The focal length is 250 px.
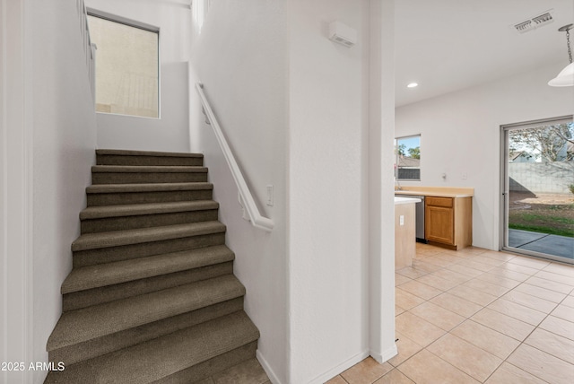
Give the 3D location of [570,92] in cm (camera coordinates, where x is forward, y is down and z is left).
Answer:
(325, -129, -369)

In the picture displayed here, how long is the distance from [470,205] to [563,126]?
156 centimetres

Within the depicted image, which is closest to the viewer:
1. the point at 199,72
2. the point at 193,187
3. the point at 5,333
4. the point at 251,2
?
the point at 5,333

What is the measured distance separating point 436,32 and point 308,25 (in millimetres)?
2155

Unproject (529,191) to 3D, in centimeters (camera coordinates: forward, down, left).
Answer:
(385, -1, -373)

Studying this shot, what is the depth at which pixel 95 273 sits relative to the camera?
1638mm

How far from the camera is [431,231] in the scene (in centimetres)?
433

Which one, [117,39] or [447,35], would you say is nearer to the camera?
[447,35]

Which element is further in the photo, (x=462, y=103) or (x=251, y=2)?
(x=462, y=103)

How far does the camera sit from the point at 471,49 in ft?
9.90

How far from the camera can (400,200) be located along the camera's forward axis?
3.11 metres

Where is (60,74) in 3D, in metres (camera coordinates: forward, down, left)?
(1.57, -0.73, 1.42)

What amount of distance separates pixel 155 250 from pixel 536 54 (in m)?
4.81

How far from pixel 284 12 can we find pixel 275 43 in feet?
0.49

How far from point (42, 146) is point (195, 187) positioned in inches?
53.6

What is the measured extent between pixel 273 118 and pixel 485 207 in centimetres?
435

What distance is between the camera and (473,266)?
3389mm

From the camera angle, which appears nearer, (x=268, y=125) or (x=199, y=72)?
(x=268, y=125)

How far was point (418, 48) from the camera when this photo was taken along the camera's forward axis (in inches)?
118

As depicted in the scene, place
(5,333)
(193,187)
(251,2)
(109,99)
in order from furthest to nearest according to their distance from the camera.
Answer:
1. (109,99)
2. (193,187)
3. (251,2)
4. (5,333)

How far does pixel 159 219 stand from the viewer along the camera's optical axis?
2.20 m

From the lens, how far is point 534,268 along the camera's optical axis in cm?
327

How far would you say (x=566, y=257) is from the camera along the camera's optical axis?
3.47 m
